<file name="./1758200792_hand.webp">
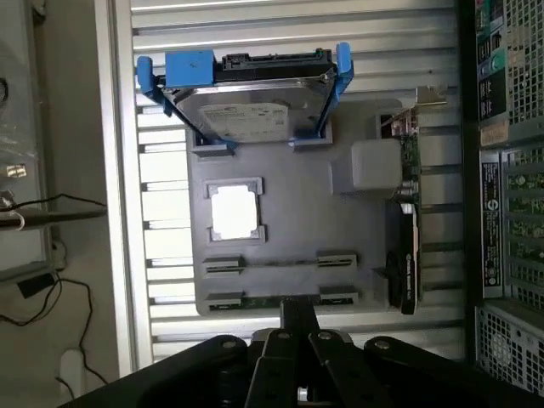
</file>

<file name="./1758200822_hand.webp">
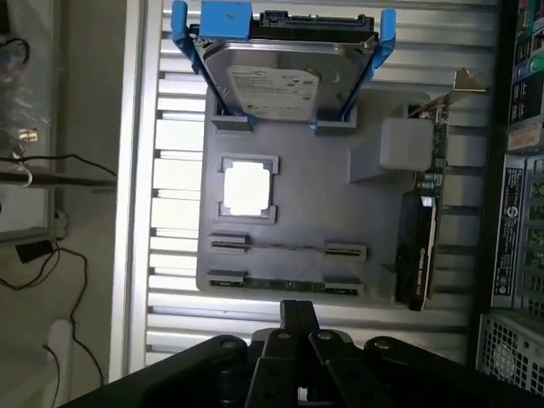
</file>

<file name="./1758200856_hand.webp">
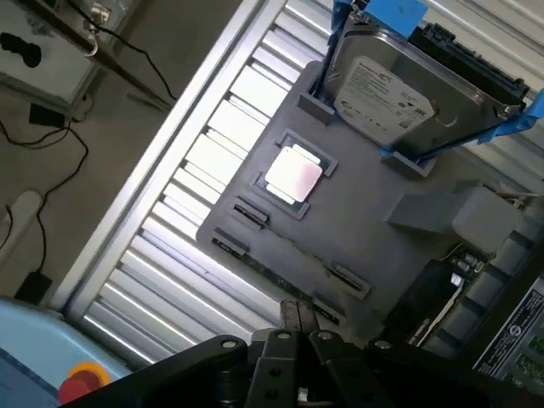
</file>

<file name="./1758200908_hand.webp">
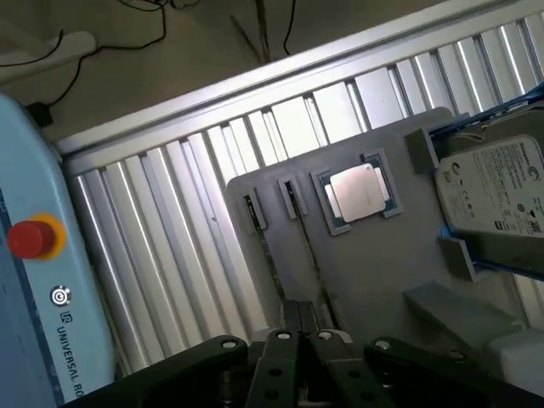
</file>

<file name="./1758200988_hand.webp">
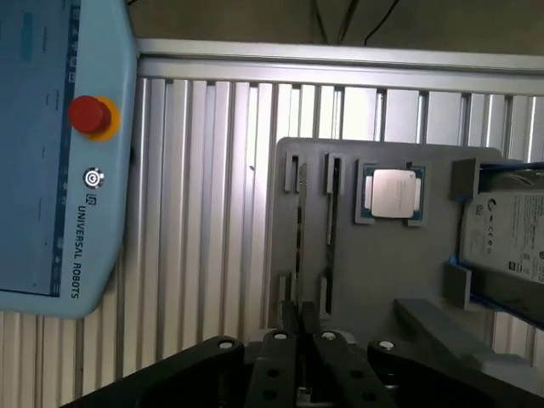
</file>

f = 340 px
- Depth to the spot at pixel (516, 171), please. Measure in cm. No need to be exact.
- 24 centimetres
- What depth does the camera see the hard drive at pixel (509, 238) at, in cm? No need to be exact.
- 24 centimetres
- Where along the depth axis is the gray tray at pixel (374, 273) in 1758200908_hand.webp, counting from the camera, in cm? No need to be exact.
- 29 centimetres
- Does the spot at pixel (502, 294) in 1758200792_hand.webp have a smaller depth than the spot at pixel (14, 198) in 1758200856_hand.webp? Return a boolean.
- true
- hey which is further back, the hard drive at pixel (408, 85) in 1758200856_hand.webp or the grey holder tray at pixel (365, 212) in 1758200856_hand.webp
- the grey holder tray
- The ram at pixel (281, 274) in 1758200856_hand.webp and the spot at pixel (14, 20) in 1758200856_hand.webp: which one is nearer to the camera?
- the ram at pixel (281, 274) in 1758200856_hand.webp
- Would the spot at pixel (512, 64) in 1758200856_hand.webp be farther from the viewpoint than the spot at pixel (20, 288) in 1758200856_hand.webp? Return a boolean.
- false
